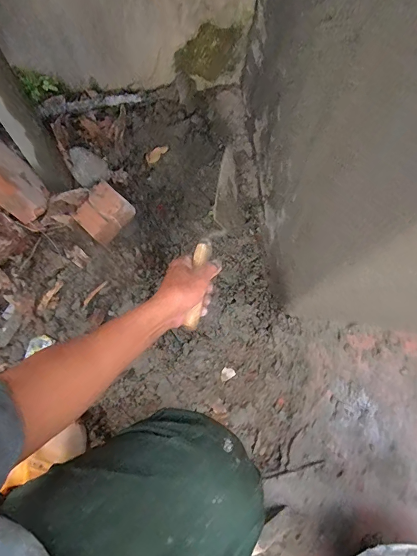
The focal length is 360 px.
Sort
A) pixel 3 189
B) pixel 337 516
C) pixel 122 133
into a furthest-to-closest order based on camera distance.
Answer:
pixel 122 133, pixel 3 189, pixel 337 516

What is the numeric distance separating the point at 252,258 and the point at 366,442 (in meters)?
0.382

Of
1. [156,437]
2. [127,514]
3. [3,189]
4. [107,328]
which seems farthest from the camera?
[3,189]

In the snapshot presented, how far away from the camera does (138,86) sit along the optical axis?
0.758 m

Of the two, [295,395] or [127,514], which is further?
[295,395]

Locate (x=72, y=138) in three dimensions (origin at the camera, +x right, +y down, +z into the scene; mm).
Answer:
(-278, -285, 740)

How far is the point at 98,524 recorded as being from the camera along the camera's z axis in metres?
0.325

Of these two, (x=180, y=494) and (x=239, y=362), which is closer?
(x=180, y=494)

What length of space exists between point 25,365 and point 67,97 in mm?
610

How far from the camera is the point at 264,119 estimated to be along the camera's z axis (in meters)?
0.638

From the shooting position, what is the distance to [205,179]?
0.785 m

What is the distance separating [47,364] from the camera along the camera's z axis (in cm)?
40.7

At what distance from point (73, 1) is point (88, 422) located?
716 mm

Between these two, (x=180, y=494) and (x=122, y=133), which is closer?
(x=180, y=494)

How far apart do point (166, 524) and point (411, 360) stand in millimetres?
517

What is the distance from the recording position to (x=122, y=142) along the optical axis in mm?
749

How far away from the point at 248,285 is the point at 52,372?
0.417 meters

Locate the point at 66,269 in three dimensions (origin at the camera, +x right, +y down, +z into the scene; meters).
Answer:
(-0.276, -0.017, 0.700)

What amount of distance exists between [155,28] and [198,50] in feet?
0.300

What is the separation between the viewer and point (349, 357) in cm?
64.0

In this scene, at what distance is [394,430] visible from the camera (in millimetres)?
618

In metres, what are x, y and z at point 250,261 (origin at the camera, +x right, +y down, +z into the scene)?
(0.085, -0.033, 0.734)

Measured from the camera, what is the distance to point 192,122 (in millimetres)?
793
